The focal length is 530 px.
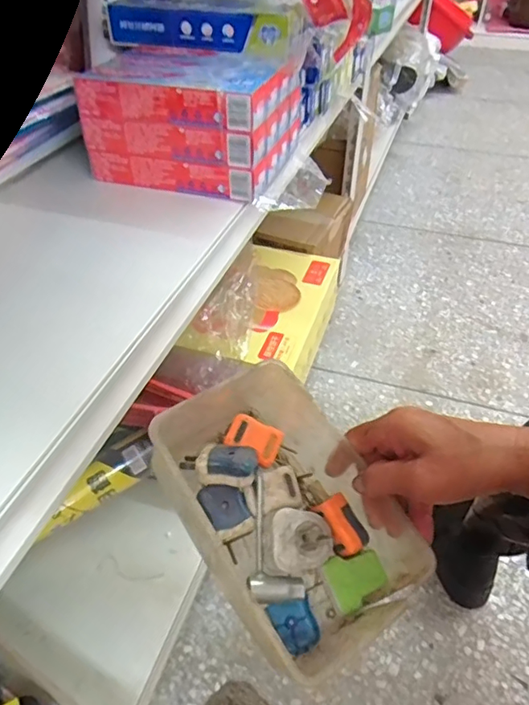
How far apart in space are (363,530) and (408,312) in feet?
3.616

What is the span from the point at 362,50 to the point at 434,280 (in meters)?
0.731

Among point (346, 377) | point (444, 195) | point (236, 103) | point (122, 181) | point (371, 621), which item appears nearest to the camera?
point (371, 621)

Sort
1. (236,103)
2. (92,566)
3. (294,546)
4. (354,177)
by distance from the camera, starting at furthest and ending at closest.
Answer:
1. (354,177)
2. (92,566)
3. (236,103)
4. (294,546)

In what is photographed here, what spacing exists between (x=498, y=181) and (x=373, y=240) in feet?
2.371

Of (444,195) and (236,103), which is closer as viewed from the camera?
(236,103)

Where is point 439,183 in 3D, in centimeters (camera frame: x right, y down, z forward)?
(68.9, -66.7, 207.1)

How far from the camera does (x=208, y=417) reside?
0.445m

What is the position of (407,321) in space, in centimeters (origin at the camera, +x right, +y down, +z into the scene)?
(38.2, -8.3, 140.8)

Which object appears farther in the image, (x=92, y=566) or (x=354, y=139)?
(x=354, y=139)

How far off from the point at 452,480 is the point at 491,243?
154.6 centimetres

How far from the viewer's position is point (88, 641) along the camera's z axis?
0.687 m

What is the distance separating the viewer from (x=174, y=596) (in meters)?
0.722

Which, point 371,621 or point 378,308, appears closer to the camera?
point 371,621

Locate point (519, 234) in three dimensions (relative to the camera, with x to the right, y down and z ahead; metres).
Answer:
(0.840, -0.390, 1.730)

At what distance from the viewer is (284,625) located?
0.388 m

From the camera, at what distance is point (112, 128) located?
594 mm

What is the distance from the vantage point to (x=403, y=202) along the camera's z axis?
196.3 centimetres

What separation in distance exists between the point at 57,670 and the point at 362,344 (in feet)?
3.098

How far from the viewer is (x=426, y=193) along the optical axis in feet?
6.632

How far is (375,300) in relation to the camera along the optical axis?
4.857 ft

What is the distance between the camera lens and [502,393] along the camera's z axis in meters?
1.201

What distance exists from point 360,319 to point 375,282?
20.6 centimetres
